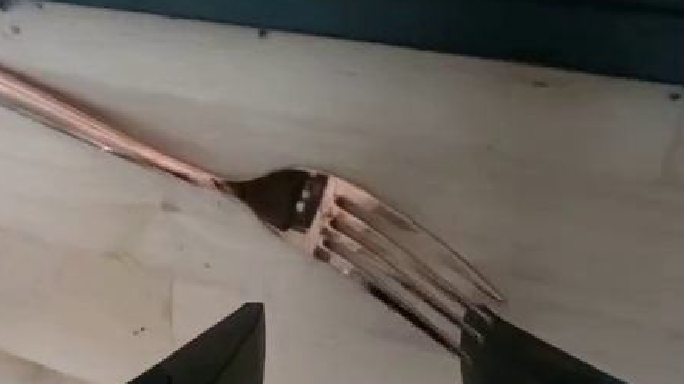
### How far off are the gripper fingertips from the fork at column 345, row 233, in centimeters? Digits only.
2.0

